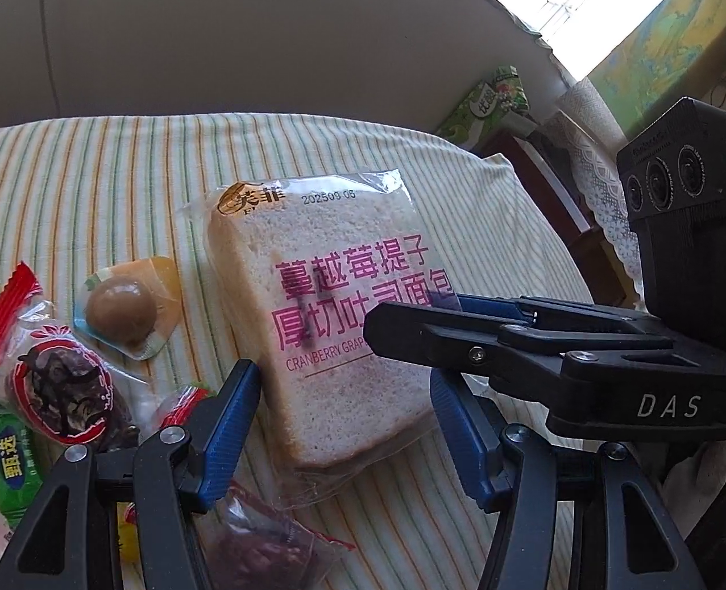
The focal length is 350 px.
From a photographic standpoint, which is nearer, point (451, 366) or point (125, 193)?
point (451, 366)

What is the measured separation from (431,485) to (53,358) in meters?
0.157

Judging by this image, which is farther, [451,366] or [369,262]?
[369,262]

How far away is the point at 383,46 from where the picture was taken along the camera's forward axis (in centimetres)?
52.3

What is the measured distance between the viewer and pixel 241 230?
0.114m

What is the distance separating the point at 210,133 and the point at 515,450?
0.671 feet

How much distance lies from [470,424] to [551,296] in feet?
0.822

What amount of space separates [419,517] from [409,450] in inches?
1.29

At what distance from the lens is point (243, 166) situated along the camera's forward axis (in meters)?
0.173

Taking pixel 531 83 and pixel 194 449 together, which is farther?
pixel 531 83

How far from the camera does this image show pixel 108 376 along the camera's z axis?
84 mm

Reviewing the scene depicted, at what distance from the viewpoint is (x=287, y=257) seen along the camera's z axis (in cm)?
11.8

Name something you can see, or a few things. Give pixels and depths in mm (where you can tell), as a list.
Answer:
- green packet (495,108): 694 mm
- green candy (15,472)
- dark snack packet (262,563)

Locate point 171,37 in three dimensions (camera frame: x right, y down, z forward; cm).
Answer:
(-26.5, -35.8, 33.6)

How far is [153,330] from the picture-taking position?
114 mm

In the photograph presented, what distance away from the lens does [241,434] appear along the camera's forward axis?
0.093 meters

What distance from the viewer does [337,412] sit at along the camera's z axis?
4.29 inches

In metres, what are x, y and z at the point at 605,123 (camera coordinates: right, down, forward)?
(1.005, -0.675, 1.050)
